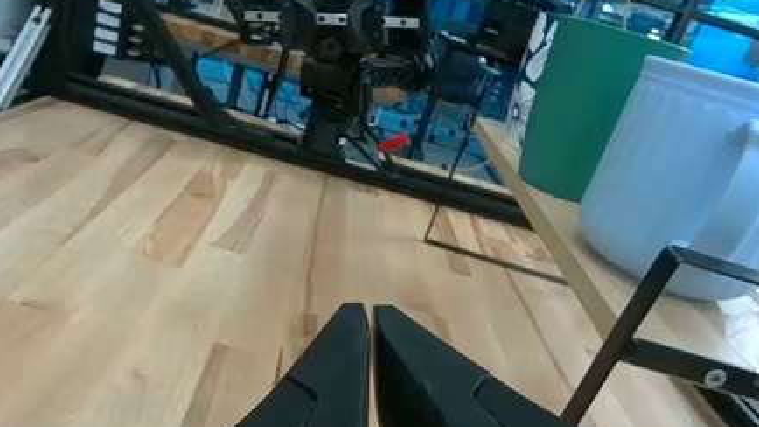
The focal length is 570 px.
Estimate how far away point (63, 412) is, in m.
0.286
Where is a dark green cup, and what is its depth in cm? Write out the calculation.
Position in the image: (597, 55)
Edges: (577, 200), (624, 30)
Apparent size = sqrt((624 - 577)^2 + (200 - 30)^2) = 176 px
True size: about 10.1 cm
Depth = focal length * true size / apparent size = 570 * 10.1 / 176 = 32.7 cm
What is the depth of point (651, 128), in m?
0.235
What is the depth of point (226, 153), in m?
0.719
